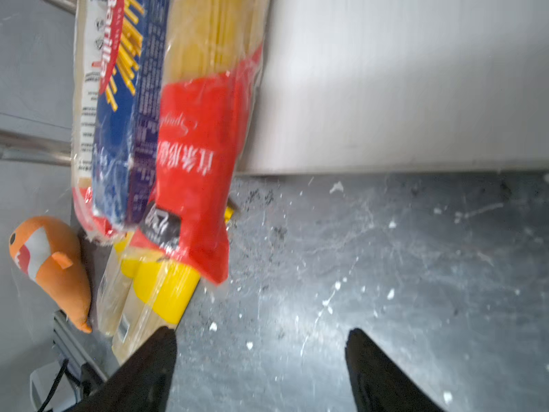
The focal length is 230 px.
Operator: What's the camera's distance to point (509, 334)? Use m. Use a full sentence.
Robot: Along the camera's viewing axis, point (509, 334) is 0.136 m out.
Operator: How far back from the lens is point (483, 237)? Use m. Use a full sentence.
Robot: Point (483, 237) is at a depth of 0.141 m.
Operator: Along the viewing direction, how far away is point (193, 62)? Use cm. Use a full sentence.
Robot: The camera sees point (193, 62) at a depth of 12.0 cm.
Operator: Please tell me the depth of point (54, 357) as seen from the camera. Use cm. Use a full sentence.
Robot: Point (54, 357) lies at roughly 56.5 cm from the camera.
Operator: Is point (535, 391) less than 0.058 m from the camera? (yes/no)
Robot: No
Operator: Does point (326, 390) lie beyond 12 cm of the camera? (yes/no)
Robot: Yes
